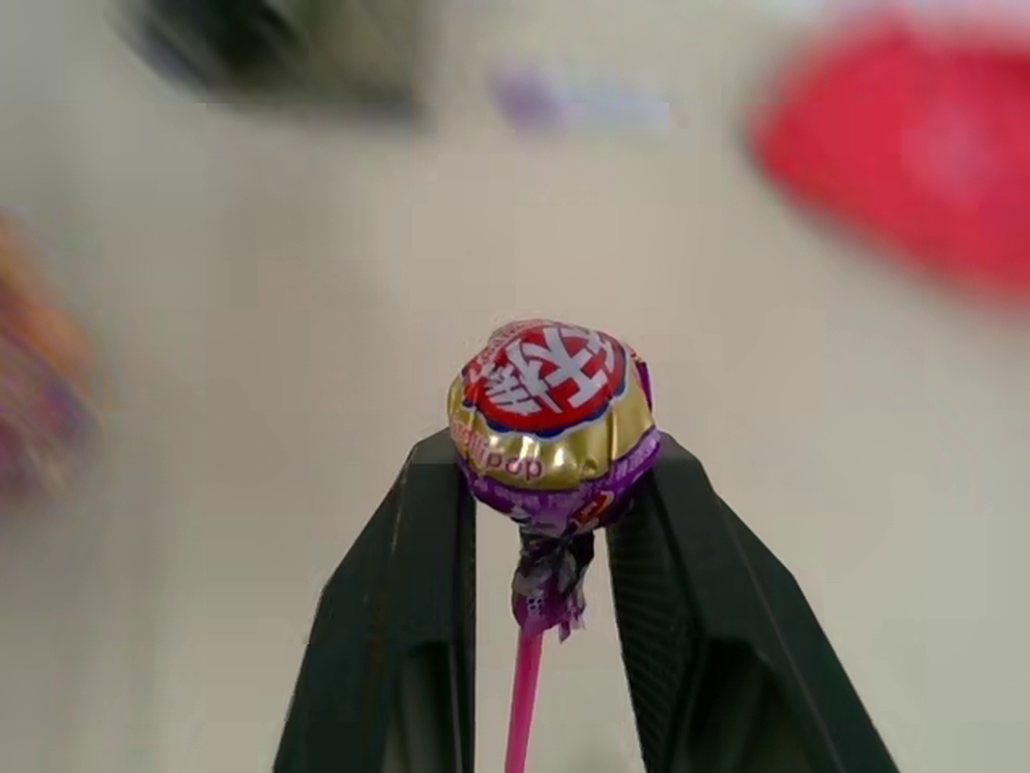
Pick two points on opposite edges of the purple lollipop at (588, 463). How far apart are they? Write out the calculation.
Real span ≈ 2.3 cm
Edges: (478, 500), (661, 439)
Span in pixels = √((661 - 478)² + (500 - 439)²) = 193 px
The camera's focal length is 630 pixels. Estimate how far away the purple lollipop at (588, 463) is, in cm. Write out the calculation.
Depth = focal length × real span / span in pixels = 630 × 2.3 / 193 = 7.5 cm
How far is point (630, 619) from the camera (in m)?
0.077
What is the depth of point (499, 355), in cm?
7.9
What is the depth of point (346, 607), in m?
0.063
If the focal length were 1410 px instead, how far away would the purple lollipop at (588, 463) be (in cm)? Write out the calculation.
Depth = focal length × real span / span in pixels = 1410 × 2.3 / 193 = 16.8 cm
